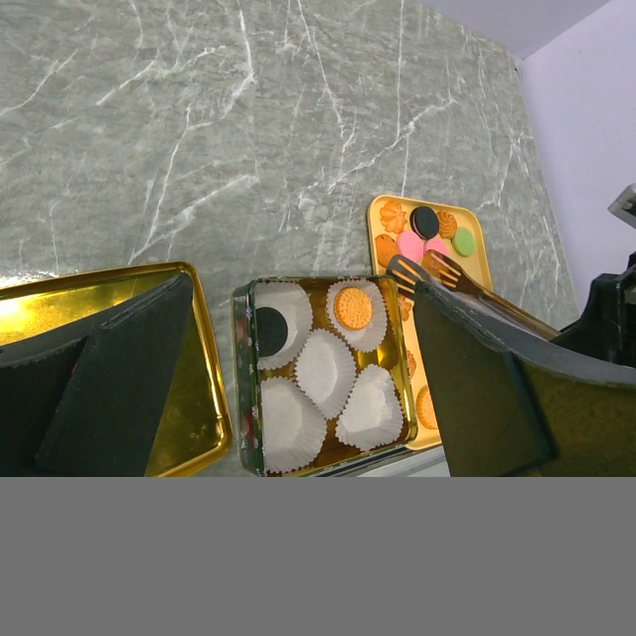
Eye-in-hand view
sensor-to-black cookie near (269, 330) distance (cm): 37.5
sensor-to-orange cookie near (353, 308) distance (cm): 43.1
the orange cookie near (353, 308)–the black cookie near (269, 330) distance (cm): 10.3
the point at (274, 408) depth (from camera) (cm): 35.9
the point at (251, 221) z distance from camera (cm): 41.5
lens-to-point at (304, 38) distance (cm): 52.7
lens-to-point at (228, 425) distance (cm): 34.6
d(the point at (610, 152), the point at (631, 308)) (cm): 62.5
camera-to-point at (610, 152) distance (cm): 73.9
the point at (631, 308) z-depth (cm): 26.6
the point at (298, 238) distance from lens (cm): 44.0
